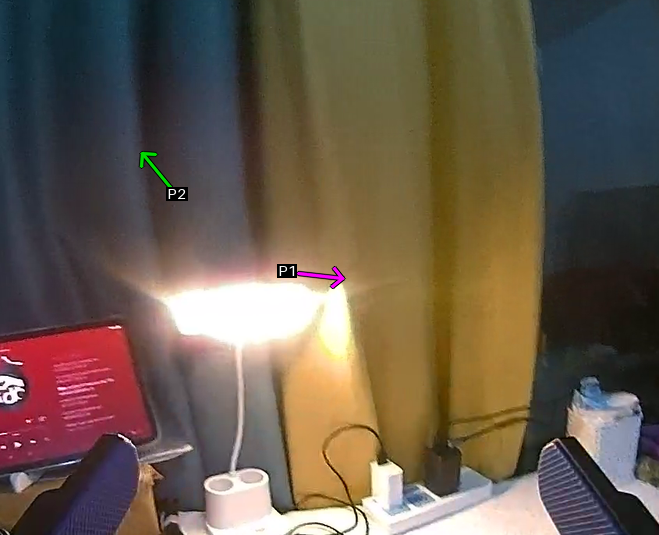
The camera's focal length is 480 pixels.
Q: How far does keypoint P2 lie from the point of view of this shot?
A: 54.3 centimeters
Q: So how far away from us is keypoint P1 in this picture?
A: 56.8 centimeters
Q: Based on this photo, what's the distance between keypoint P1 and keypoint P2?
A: 29.3 centimeters
